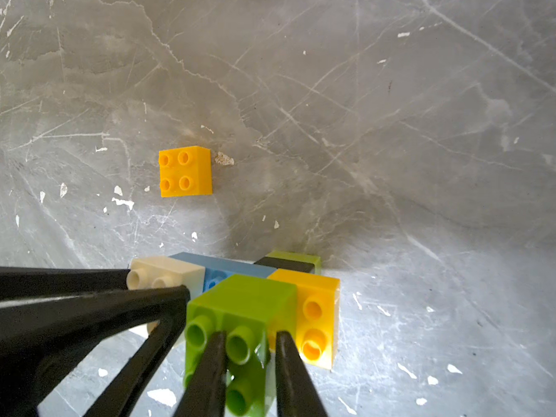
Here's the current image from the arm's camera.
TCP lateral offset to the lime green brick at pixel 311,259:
Right: 4cm.
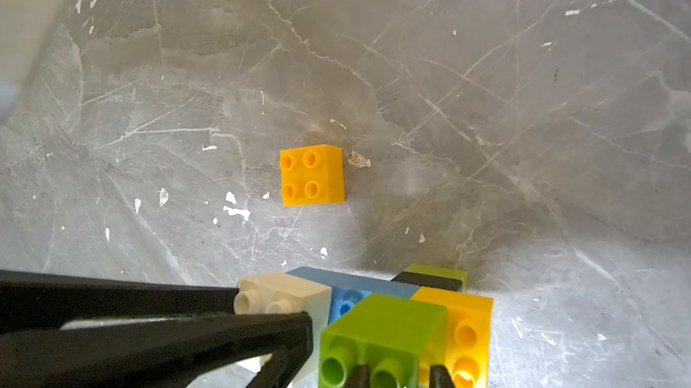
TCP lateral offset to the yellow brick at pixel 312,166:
Left: 5cm.
